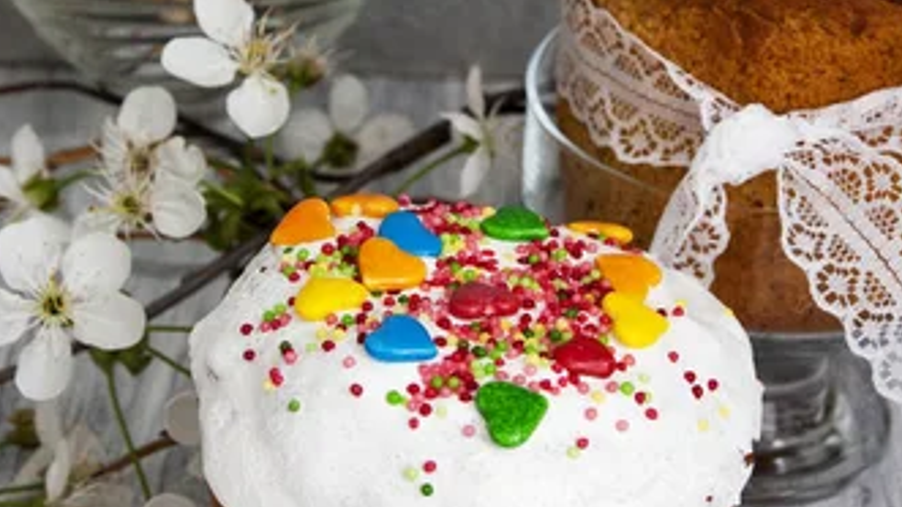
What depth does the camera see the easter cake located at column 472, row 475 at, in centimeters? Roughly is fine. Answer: About 56 centimetres from the camera.
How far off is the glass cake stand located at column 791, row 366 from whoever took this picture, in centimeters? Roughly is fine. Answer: 70 centimetres, roughly.
